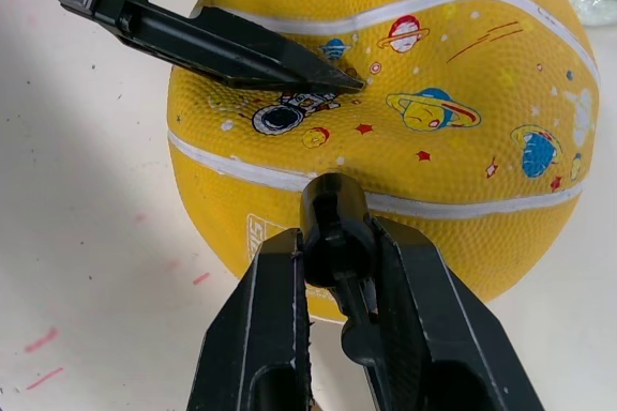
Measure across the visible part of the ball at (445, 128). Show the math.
Physical size: about 14.6 cm
Edges: (170, 128), (595, 128)
Apparent size = 595 - 170 = 425 px
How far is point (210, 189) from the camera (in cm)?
14.0
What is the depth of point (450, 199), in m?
0.117
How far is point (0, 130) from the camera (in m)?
0.275
